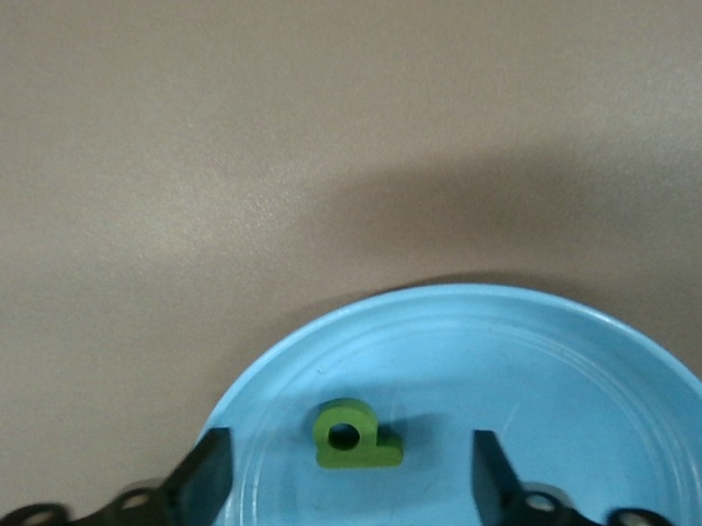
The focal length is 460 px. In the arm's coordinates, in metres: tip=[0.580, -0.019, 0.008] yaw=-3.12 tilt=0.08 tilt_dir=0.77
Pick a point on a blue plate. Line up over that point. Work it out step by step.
Blue plate: at (596, 414)
Spot straight below the gripper: (351, 459)
Error right in the picture ~ 0.090 m
Error up in the picture ~ 0.014 m
Picture right, in the arm's axes = (cos(yaw), sin(yaw)) = (cos(-3.12), sin(-3.12)) = (-1.000, -0.022)
Picture up, in the arm's axes = (-sin(yaw), cos(yaw)) = (0.022, -1.000)
Move = error right * picture right + error up * picture up = 0.090 * (-1.000, -0.022) + 0.014 * (0.022, -1.000) = (-0.090, -0.016) m
New position = tip + move = (0.580, -0.019) + (-0.090, -0.016) = (0.490, -0.035) m
Distance to move = sqrt((-0.090)**2 + (-0.016)**2) = 0.091 m
Lined up before moving (within 0.02 m)? 0.091 >= 0.02, so no
